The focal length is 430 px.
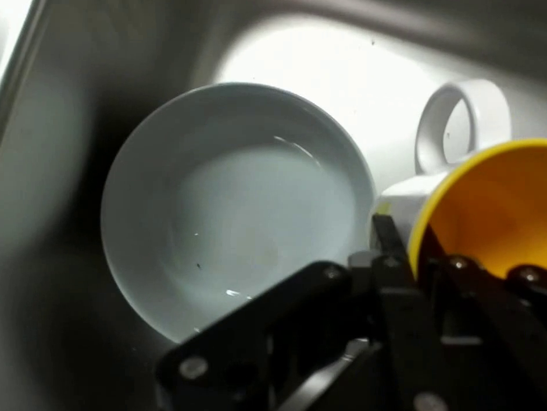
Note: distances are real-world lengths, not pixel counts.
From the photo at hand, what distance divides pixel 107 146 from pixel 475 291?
0.934 feet

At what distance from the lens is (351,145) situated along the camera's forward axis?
0.288 metres

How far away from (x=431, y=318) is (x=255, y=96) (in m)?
0.249

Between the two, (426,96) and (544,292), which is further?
(426,96)

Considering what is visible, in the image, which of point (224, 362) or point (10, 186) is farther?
point (10, 186)

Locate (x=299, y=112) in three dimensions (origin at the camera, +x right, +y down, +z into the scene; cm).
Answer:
(1.9, -6.8, 31.0)

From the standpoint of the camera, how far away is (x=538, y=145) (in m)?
0.134

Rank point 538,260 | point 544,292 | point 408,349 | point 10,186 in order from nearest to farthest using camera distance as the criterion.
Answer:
1. point 408,349
2. point 544,292
3. point 538,260
4. point 10,186

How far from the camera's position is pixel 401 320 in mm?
91

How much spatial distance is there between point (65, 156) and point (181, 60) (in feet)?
0.406

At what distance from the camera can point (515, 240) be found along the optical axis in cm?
18.4

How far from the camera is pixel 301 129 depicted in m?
0.321

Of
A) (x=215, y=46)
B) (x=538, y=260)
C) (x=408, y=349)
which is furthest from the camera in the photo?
(x=215, y=46)

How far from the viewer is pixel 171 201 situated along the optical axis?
1.121ft

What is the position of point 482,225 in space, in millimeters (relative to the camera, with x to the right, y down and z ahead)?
(101, 10, 197)

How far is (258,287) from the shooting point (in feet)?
1.086

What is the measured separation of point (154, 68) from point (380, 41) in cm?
17.8

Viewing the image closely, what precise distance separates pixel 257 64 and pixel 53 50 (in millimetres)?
148

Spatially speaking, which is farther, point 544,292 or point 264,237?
point 264,237

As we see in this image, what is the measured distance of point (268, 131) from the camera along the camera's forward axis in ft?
1.098

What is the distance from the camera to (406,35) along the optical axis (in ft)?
1.083

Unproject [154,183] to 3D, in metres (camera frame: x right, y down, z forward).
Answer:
(-0.090, -0.017, 0.336)

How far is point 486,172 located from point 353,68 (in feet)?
0.635
